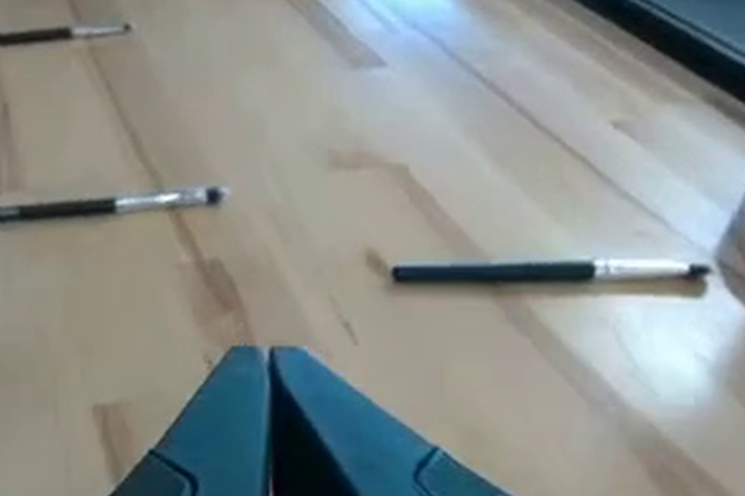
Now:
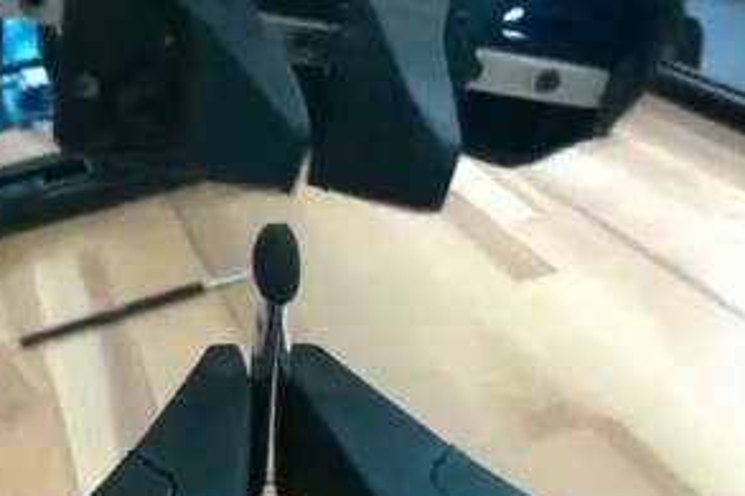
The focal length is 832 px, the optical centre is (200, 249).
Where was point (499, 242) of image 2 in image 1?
[345, 41]
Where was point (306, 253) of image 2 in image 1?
[173, 23]
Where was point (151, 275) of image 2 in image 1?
[24, 19]
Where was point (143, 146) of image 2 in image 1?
moved
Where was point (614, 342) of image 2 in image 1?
[421, 118]
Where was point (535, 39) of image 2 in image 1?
out of view
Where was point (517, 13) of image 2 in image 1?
out of view
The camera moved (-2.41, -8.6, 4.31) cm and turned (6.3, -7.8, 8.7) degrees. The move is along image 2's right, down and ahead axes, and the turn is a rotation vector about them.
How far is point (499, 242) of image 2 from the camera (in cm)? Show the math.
In image 1: (345, 41)
Lens distortion: small
Without the rotation = (345, 41) rotated by (-6.3, 7.8, -8.7) degrees = (433, 103)
Parallax in y = 103 - 242 = -139 px
Pixels from centre = 103 - 249 = -146 px
Depth = (focal length * move down - pixels from centre * move ahead) / parallax = (832 * (-8.6) - (-146) * 4.31) / (-139) = (-7155.2 - (-629.26)) / (-139) = -6525.94 / (-139) = 46.9 cm
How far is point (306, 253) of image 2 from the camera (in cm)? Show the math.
In image 1: (173, 23)
Lens distortion: small
Without the rotation = (173, 23) rotated by (-6.3, 7.8, -8.7) degrees = (259, 116)
Parallax in y = 116 - 253 = -137 px
Pixels from centre = 116 - 249 = -133 px
Depth = (focal length * move down - pixels from centre * move ahead) / parallax = (832 * (-8.6) - (-133) * 4.31) / (-137) = (-7155.2 - (-573.23)) / (-137) = -6581.97 / (-137) = 48.0 cm
